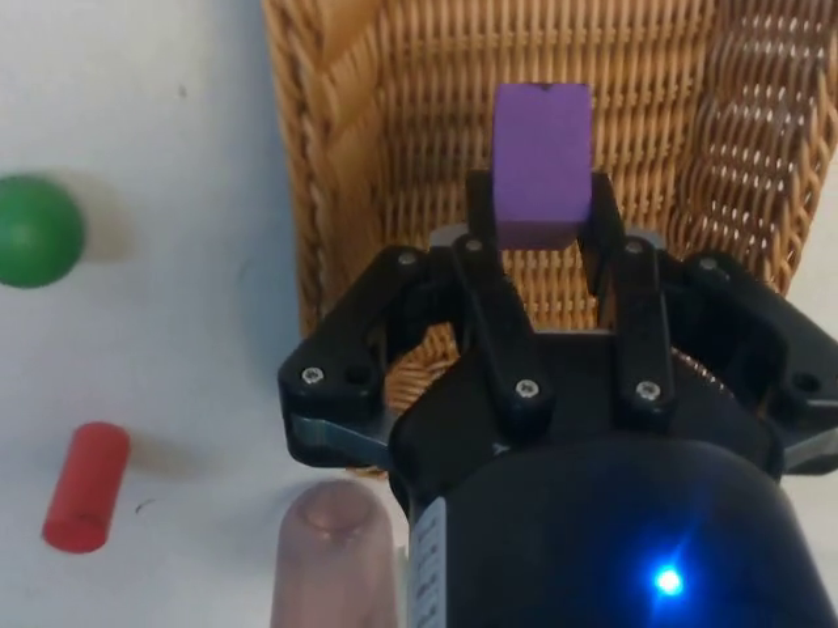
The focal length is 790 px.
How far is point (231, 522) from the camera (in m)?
0.47
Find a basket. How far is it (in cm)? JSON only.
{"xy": [716, 92], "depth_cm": 32.2}
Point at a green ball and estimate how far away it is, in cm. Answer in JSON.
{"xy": [42, 223], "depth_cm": 30.7}
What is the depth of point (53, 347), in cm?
38.1
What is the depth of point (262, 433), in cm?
43.1
